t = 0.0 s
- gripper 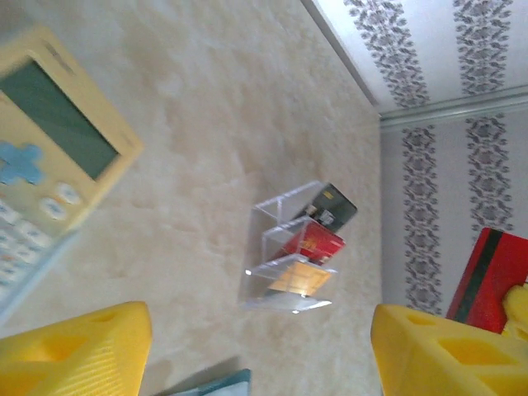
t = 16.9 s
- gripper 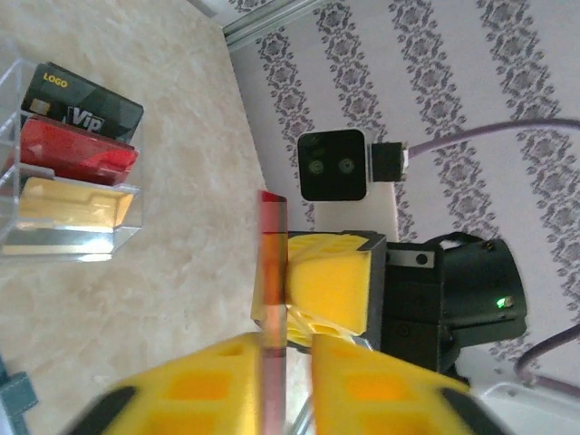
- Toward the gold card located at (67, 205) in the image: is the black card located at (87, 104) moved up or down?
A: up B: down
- B: down
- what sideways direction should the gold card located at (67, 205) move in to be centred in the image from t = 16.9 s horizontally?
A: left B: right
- B: right
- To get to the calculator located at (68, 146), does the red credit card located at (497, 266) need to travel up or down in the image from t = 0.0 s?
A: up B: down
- A: up
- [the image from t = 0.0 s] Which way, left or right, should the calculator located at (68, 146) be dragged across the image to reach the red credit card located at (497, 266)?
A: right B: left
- A: right
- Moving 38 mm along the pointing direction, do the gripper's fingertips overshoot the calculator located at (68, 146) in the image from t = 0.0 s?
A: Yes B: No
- B: No
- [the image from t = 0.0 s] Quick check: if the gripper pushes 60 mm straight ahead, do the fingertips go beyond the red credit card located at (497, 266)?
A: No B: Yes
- A: No
